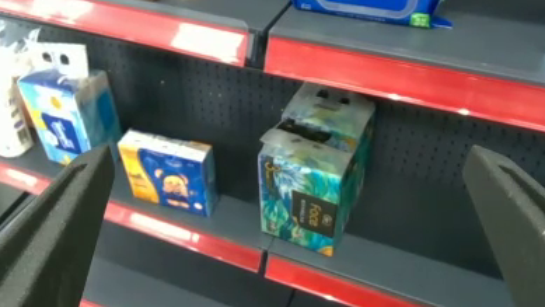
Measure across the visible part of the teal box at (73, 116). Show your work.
Actual span ~ 14.3 cm
Edge pixels: (36, 127), (113, 106)
Span in the image = sqrt((113 - 36)**2 + (127 - 106)**2) = 80 px
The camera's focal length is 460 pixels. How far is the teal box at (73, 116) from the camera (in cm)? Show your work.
Distance = focal length * actual span / span in the image = 460 * 14.3 / 80 = 82.2 cm
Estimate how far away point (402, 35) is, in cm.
49.6
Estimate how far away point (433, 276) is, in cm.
73.8
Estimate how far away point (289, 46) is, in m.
0.495
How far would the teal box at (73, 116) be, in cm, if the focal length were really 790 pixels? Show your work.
Distance = focal length * actual span / span in the image = 790 * 14.3 / 80 = 141.2 cm
